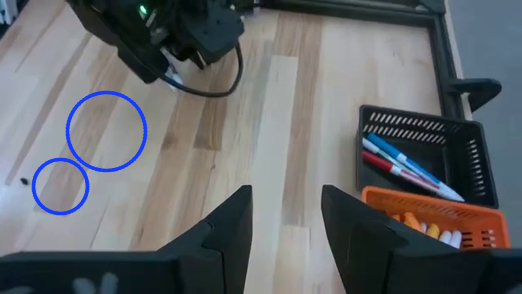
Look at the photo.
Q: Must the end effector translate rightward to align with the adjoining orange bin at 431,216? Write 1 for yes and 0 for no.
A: 1
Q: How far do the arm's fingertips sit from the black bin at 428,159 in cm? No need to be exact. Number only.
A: 34
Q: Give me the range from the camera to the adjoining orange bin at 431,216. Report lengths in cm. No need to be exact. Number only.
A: 31
